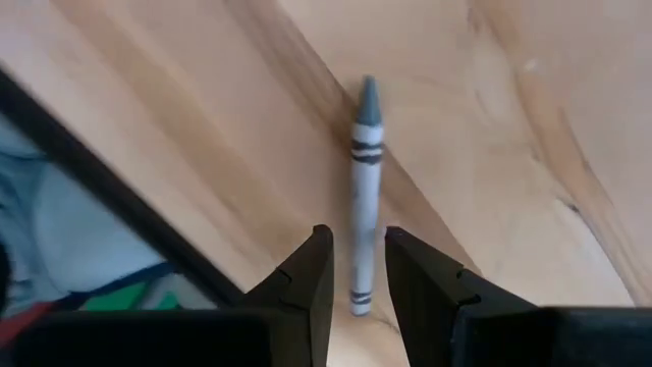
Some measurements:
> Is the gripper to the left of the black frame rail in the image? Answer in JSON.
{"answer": false}
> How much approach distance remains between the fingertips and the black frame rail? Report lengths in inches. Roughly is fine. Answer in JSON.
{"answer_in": 1}
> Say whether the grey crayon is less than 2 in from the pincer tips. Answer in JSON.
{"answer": true}
